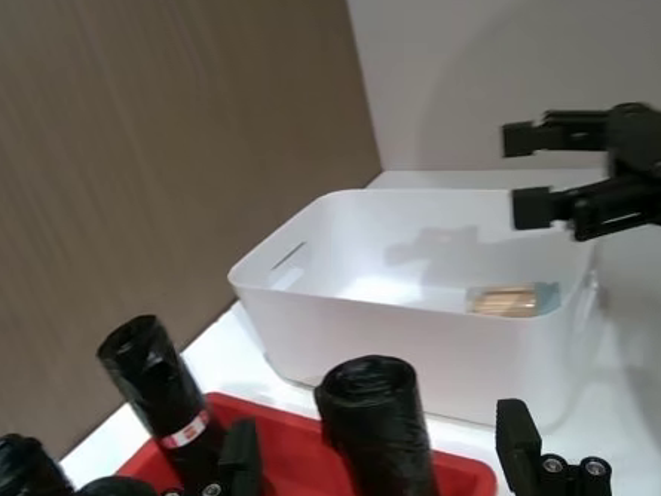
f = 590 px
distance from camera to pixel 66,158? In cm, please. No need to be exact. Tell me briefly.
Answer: The range from the camera to pixel 66,158 is 53 centimeters.
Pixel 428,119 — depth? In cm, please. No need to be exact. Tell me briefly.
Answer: The camera sees pixel 428,119 at a depth of 89 centimeters.
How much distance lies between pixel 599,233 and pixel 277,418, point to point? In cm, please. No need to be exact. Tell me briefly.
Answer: The actual distance between pixel 599,233 and pixel 277,418 is close to 26 centimeters.
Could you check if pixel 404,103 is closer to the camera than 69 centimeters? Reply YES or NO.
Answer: NO
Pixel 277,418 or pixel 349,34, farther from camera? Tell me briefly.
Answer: Of pixel 277,418 and pixel 349,34, the one with the larger depth is pixel 349,34.
